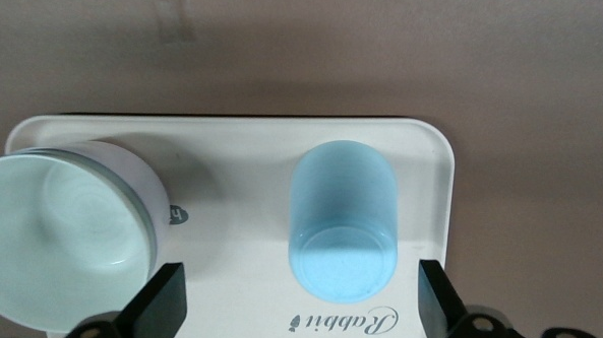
Printed on a clear overhead transparency and flipped over, which side of the light blue cup at pixel [344, 187] would the pale bluish-white cup at pixel [84, 206] show up on, left or right?
A: left
B: right
B
Which word wrongly describes where the light blue cup at pixel [344, 187] is relative to the pale bluish-white cup at pixel [84, 206], left or right?
A: left
B: right
A
